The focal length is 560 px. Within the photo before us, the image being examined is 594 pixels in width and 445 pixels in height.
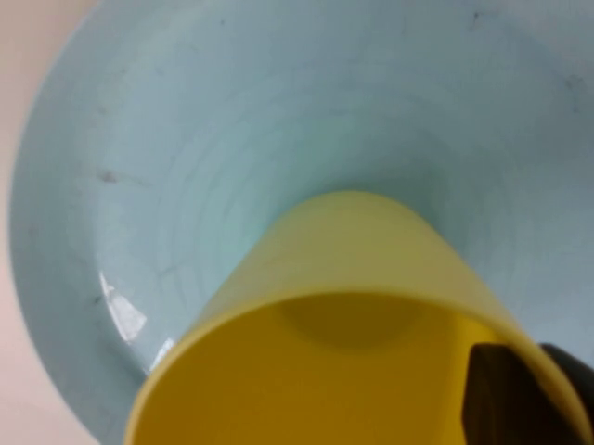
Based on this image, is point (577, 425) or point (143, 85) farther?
point (143, 85)

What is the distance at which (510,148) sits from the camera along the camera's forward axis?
0.161 meters

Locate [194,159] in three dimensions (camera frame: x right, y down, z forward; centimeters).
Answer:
(-2.9, -2.1, 17.1)

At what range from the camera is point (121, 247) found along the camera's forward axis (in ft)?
0.599

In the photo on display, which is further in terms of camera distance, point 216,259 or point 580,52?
point 216,259

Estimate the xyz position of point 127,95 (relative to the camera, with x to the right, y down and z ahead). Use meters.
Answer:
(-0.047, -0.039, 0.166)

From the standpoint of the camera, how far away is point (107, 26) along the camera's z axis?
15.9cm

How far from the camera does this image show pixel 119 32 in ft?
0.524

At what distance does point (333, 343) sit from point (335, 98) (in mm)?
79

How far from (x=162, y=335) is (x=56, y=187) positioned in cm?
6.0

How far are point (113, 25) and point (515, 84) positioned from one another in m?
0.113

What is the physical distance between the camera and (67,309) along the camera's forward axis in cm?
18.9

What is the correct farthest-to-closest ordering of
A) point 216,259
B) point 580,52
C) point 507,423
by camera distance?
point 216,259 > point 580,52 > point 507,423

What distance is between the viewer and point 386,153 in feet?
0.539

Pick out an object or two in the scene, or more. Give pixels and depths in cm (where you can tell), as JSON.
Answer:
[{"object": "cup", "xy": [342, 278]}, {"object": "plate", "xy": [232, 139], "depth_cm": 16.7}]

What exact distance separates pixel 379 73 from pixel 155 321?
0.355 feet

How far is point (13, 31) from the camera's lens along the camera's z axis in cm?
16.7

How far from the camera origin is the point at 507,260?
173 millimetres
